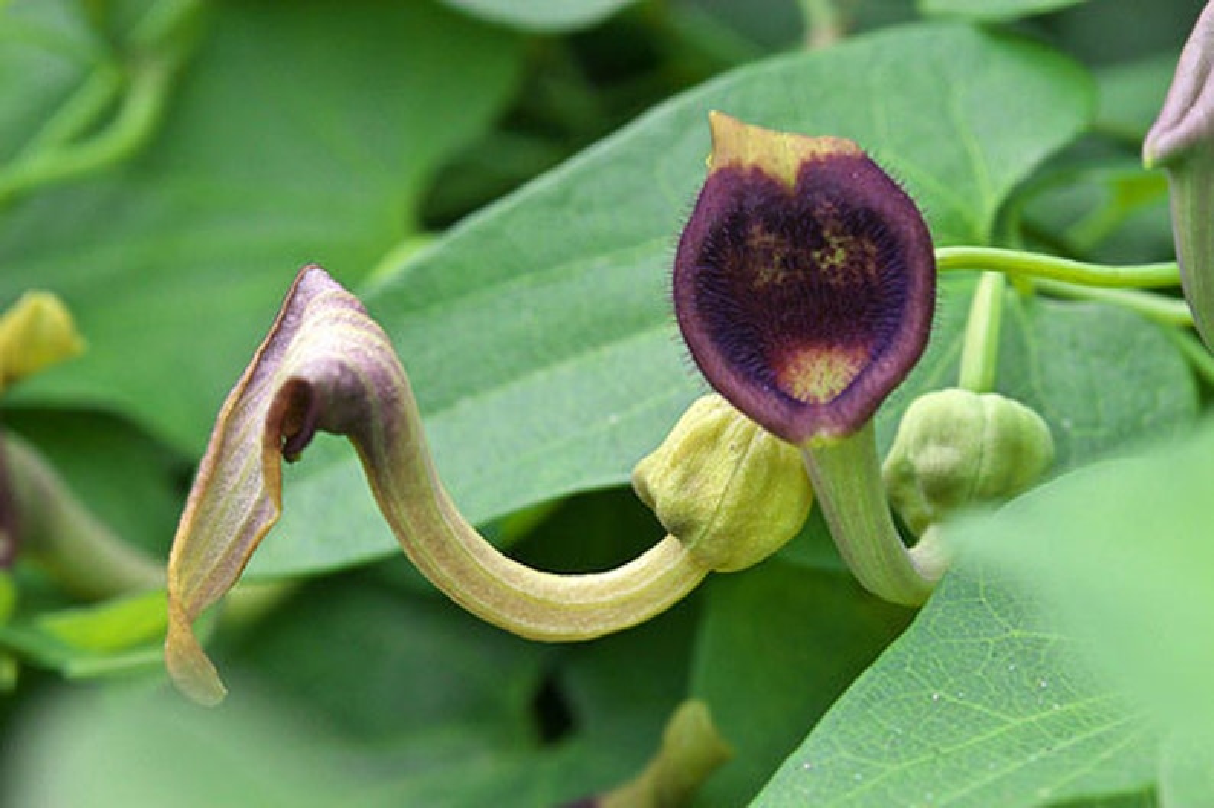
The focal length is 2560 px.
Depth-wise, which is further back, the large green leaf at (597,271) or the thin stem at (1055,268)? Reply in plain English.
The large green leaf is more distant.
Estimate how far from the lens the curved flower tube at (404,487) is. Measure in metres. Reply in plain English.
Its depth is about 0.147 m.
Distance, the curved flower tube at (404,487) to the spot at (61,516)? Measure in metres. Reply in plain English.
About 0.088 m apart.
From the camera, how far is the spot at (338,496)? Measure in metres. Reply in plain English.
Approximately 0.190 m.
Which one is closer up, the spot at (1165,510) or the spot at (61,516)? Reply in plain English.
The spot at (1165,510), by the look of it.
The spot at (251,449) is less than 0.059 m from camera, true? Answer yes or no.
no
